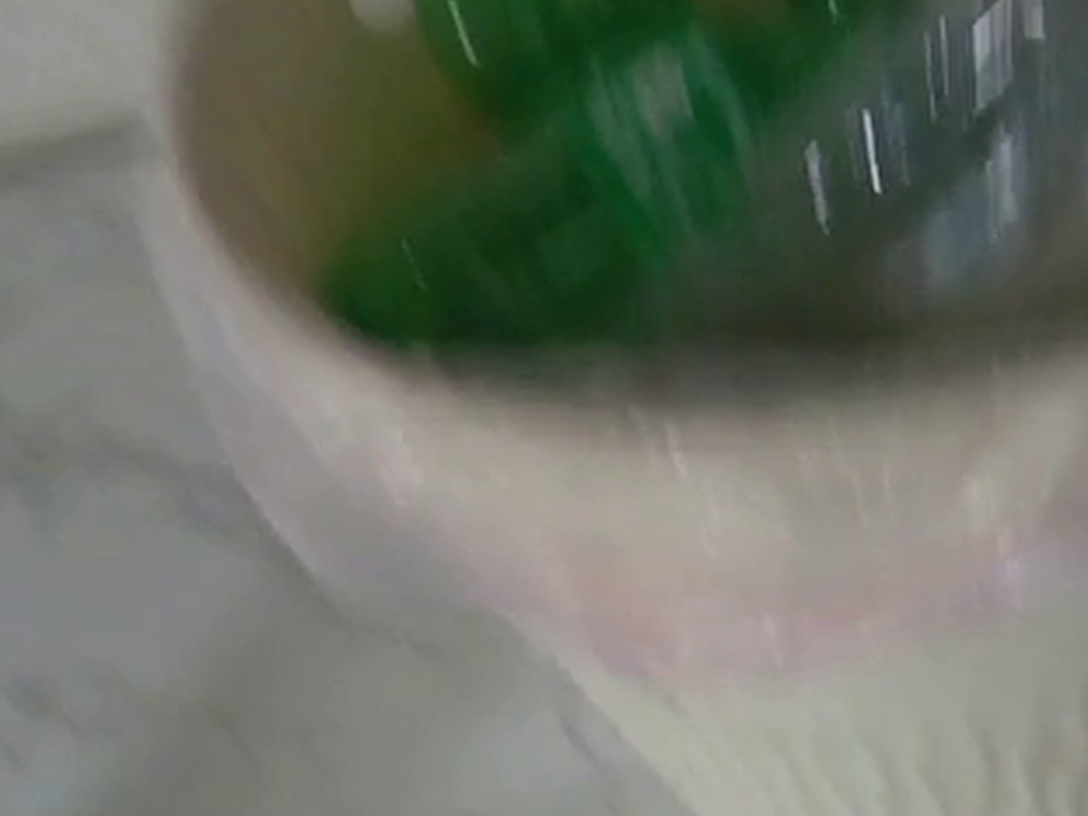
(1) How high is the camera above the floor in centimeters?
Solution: The camera is at 44.7 cm.
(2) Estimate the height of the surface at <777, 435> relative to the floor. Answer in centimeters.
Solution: Its height is 29.5 cm.
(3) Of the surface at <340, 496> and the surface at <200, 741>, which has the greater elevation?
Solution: It's the surface at <340, 496>.
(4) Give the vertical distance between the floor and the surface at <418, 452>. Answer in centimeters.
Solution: It's 29.1 cm up.
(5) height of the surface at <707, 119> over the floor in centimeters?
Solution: Its height is 25.9 cm.
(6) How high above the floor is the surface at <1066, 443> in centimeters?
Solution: It's 28.7 cm up.
